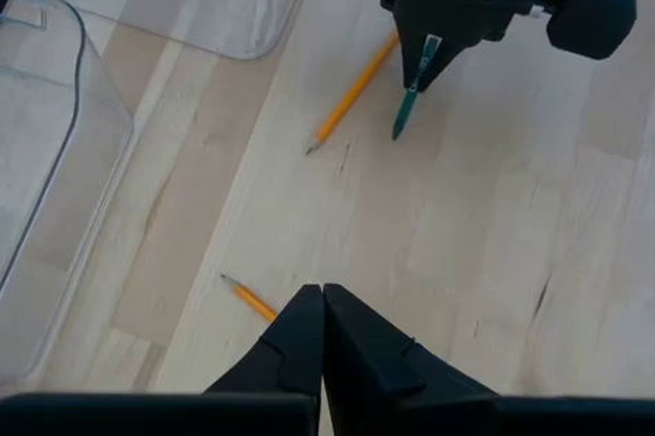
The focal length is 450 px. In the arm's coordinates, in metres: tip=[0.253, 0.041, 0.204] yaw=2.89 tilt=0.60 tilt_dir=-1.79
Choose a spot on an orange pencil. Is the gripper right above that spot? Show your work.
Orange pencil: at (241, 289)
Spot straight below the gripper: (303, 333)
Gap right in the picture ≈ -0.044 m
Gap up in the picture ≈ 0.030 m
Picture right, in the arm's axes = (cos(yaw), sin(yaw)) = (cos(2.89), sin(2.89)) = (-0.969, 0.249)
Picture up, in the arm's axes = (-sin(yaw), cos(yaw)) = (-0.249, -0.969)
Move = gap right * picture right + gap up * picture up = -0.044 * (-0.969, 0.249) + 0.030 * (-0.249, -0.969) = (0.035, -0.040) m
Target = tip + move = (0.253, 0.041) + (0.035, -0.040) = (0.288, 0.001) m
Distance to move = sqrt(0.035^2 + (-0.040)^2) = 0.053 m
Lined up (within 0.02 m)? 0.053 >= 0.02, so no
